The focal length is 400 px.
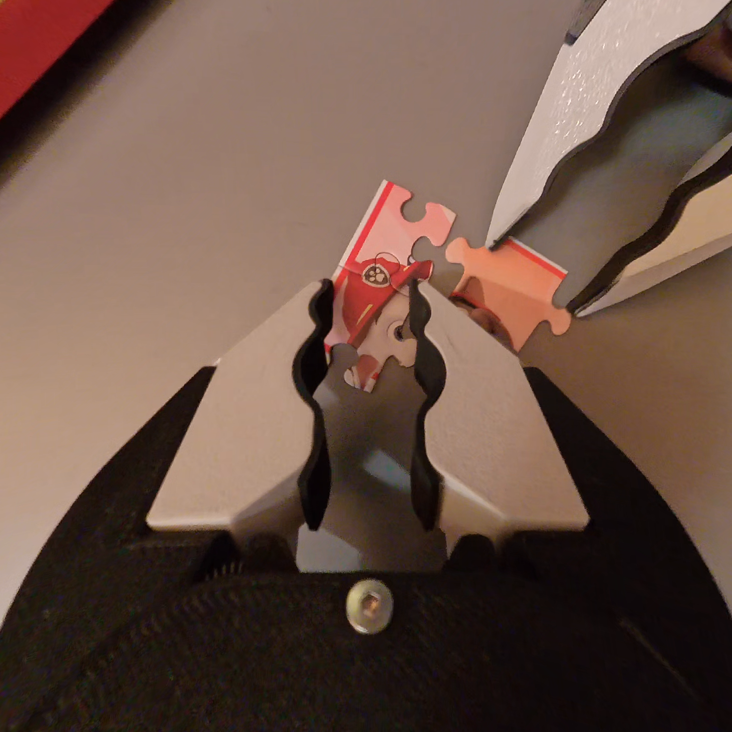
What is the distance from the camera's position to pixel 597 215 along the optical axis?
15.4cm

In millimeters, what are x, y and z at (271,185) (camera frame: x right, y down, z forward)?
(-38, -75, 159)

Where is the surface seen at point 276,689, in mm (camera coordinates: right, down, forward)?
(-9, 34, 47)

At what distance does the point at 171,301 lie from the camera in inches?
6.08

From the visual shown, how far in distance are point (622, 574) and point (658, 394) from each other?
0.114m

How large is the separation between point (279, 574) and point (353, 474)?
0.090 m

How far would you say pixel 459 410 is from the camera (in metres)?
0.085

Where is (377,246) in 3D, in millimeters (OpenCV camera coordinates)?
(5, -49, 155)

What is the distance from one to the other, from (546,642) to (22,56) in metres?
0.227

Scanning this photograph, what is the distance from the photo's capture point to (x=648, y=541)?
0.063 m

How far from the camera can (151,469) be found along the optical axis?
7.5cm

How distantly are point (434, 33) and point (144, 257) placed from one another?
0.515 feet

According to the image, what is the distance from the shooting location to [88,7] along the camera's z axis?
5.81 inches

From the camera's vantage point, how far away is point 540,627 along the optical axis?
51 millimetres

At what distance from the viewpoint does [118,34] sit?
0.167 meters

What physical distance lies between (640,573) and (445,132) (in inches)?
6.43

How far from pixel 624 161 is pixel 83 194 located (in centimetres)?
22.1

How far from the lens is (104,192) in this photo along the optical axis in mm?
160
